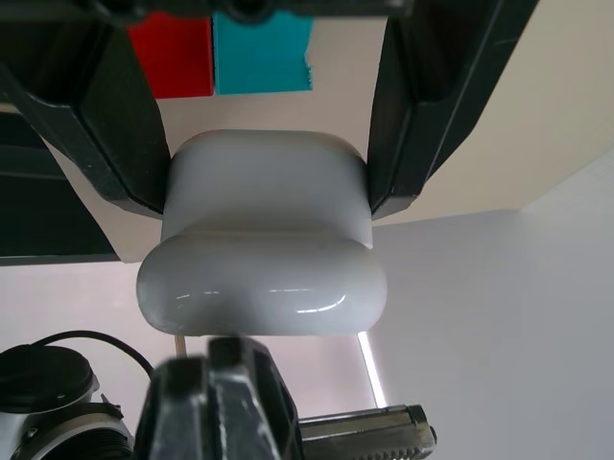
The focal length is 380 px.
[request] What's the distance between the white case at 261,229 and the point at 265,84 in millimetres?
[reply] 206
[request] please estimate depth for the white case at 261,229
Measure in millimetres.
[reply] 81
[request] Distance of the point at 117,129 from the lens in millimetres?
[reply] 67
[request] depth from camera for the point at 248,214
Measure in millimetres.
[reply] 82
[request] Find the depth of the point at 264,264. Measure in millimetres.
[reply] 71
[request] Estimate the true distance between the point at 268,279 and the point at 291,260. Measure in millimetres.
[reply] 6
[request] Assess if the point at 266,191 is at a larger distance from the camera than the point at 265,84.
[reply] nope
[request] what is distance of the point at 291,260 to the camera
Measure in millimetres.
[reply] 72
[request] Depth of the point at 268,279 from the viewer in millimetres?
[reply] 70
